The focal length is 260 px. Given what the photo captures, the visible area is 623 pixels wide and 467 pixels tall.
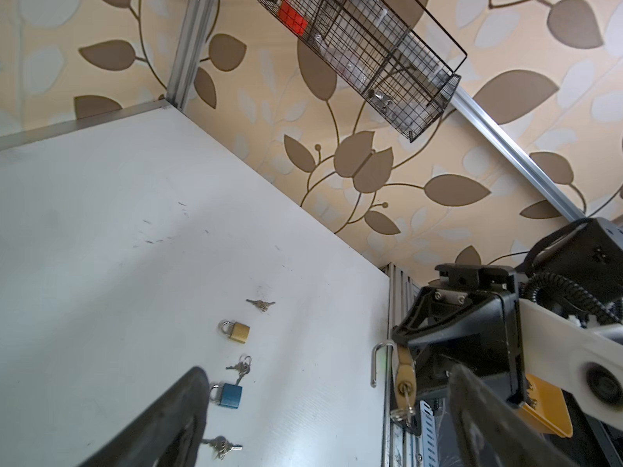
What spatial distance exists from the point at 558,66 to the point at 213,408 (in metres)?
0.78

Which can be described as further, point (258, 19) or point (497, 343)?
point (258, 19)

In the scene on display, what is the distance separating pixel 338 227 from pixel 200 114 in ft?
1.56

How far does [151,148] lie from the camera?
543 mm

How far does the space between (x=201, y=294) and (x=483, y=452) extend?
0.41 metres

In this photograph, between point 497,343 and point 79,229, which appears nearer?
point 497,343

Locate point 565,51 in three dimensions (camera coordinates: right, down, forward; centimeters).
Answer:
(46.8, -31.2, 44.3)

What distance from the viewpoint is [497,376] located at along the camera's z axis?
175mm

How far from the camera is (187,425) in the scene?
0.09 m

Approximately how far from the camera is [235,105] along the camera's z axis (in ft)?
2.26

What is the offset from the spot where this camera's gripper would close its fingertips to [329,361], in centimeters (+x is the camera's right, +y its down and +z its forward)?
(2.8, 16.6, 37.6)

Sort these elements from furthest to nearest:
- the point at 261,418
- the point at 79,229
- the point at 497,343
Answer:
the point at 79,229 → the point at 261,418 → the point at 497,343

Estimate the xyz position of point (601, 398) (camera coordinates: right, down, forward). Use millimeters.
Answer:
(161, 86, 132)

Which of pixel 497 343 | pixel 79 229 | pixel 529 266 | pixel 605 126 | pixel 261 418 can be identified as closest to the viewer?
pixel 497 343

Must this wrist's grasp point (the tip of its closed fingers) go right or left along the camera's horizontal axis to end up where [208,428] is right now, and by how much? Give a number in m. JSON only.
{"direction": "left", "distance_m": 0.130}

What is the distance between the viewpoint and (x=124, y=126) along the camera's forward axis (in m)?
0.54

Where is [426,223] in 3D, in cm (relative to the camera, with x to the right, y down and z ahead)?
(32.2, -2.5, 69.9)

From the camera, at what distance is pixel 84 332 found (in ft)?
1.06

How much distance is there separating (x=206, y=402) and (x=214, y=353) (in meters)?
0.32

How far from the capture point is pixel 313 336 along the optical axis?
1.587ft

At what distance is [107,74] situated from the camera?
50.9 cm

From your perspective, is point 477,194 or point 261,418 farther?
point 477,194

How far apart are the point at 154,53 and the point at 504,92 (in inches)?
28.56

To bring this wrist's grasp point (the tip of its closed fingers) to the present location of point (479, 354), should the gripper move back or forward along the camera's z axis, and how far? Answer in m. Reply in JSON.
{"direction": "forward", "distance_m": 0.102}

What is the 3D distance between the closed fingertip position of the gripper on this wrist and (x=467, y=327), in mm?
128

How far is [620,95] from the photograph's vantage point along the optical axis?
44.8cm

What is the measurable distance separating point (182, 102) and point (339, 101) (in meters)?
0.41
